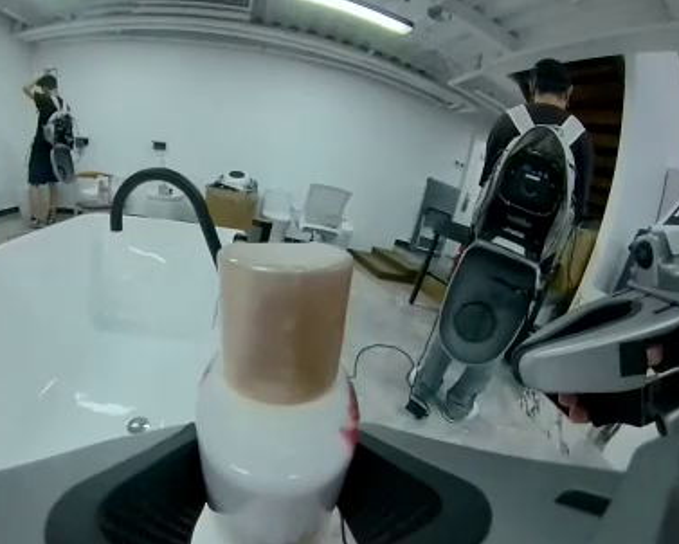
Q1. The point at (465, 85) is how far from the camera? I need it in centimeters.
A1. Estimated at 321.6 cm.

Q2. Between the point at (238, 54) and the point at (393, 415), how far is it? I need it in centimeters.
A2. 397.4 cm or so.

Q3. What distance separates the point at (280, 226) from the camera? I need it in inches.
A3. Looks like 124.4 in.

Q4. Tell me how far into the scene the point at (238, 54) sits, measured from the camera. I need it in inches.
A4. It's 108.3 in away.

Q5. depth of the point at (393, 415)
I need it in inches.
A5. I'd estimate 48.7 in.

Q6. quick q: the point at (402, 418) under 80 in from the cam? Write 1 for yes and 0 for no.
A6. 1

